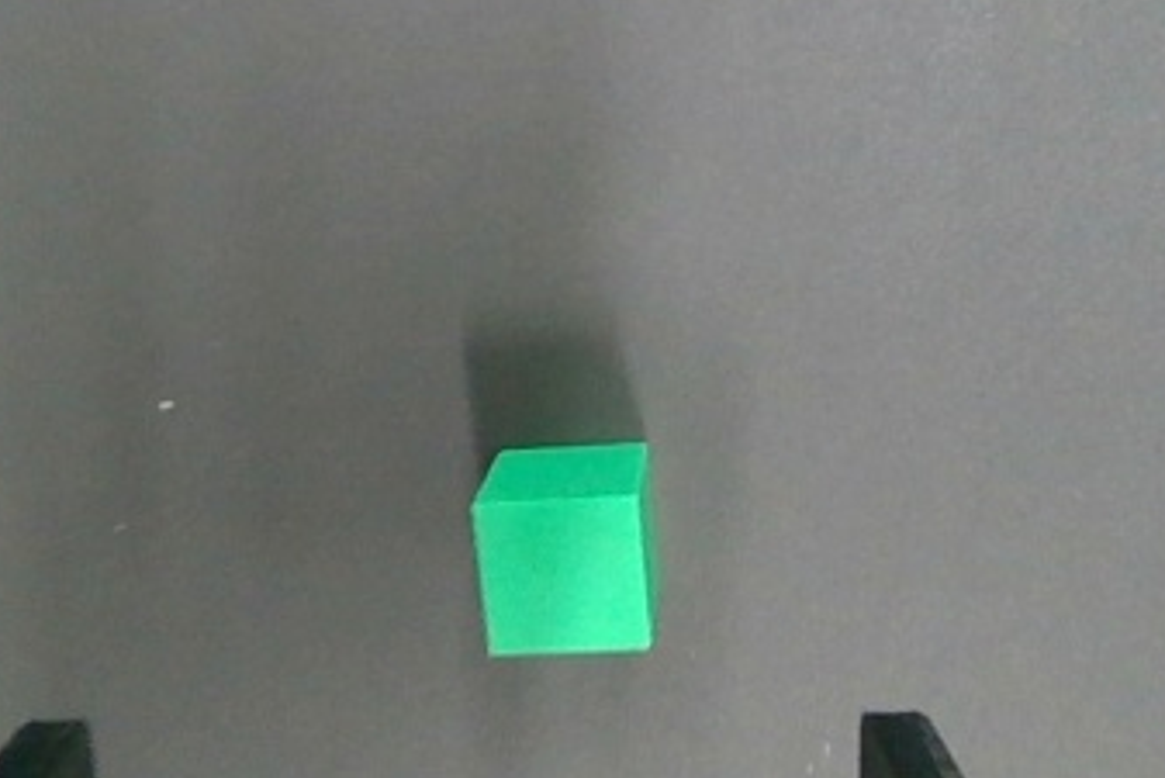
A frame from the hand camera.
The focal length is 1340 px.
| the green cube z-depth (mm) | 279 |
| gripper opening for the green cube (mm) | 37 |
